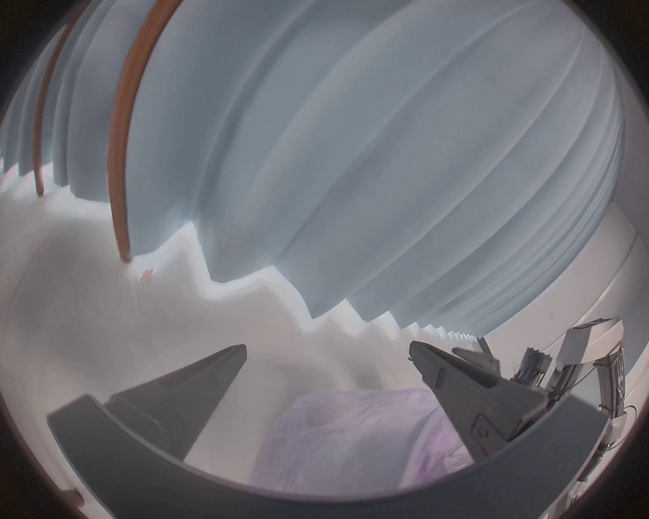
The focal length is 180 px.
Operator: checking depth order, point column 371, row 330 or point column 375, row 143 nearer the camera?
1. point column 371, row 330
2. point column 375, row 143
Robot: 2
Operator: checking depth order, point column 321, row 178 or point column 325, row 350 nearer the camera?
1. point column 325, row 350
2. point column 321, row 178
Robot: 2
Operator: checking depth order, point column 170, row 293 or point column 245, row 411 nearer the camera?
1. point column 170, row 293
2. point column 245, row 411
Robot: 2
